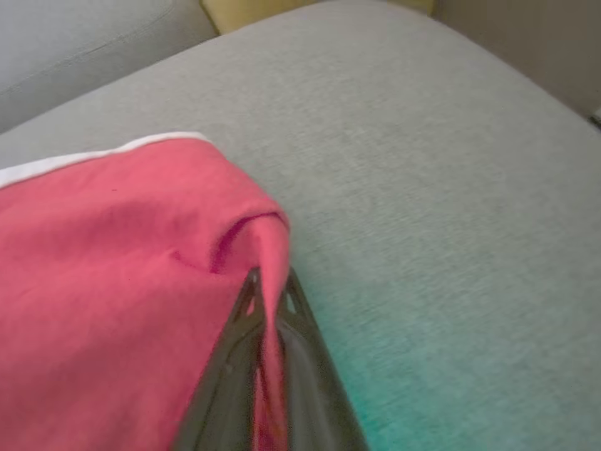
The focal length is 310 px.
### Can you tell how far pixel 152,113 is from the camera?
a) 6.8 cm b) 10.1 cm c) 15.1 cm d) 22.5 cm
d

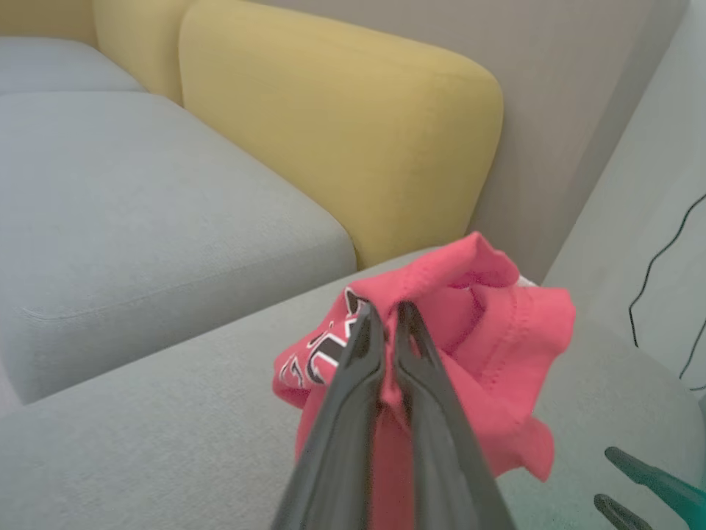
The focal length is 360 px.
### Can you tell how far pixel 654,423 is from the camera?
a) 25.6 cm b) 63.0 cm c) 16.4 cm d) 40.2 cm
d

